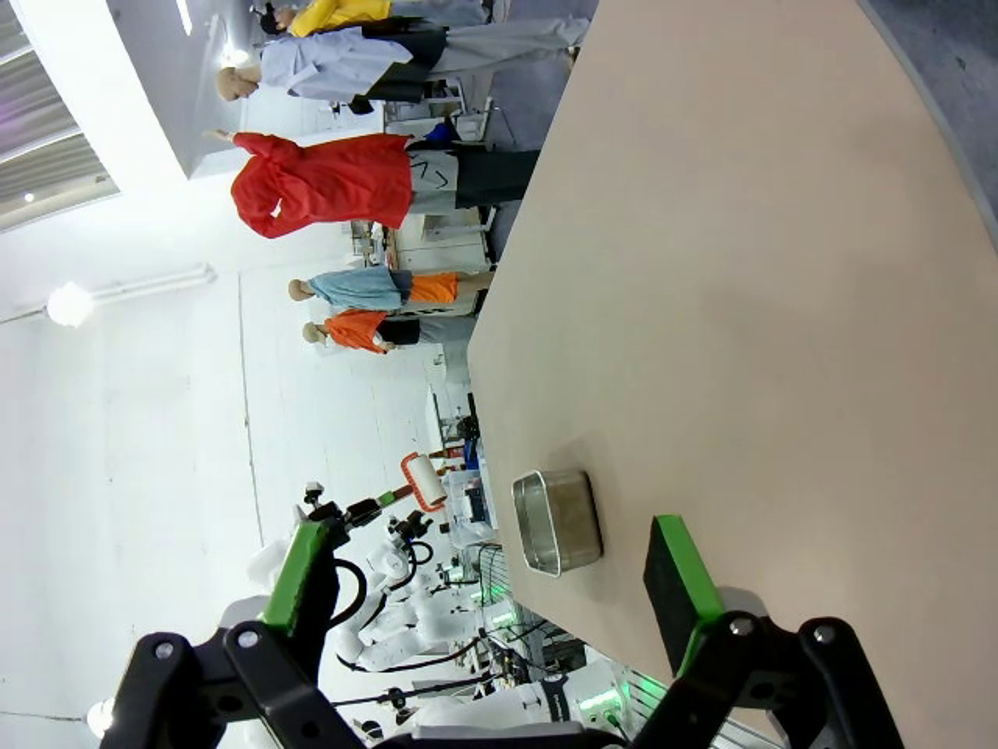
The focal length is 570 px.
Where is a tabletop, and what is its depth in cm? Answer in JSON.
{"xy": [749, 234], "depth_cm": 30.1}
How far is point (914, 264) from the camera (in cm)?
19.1
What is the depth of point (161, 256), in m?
4.69
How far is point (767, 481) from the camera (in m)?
0.32
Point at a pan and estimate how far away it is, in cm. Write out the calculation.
Pixel: (557, 520)
Opposite edges: (548, 472), (567, 571)
Size in the image = √((567 − 548)² + (571 − 472)²) = 101 px
True size ≈ 11.5 cm
Depth = focal length × true size ÷ size in the image = 570 × 11.5 ÷ 101 = 64.9 cm
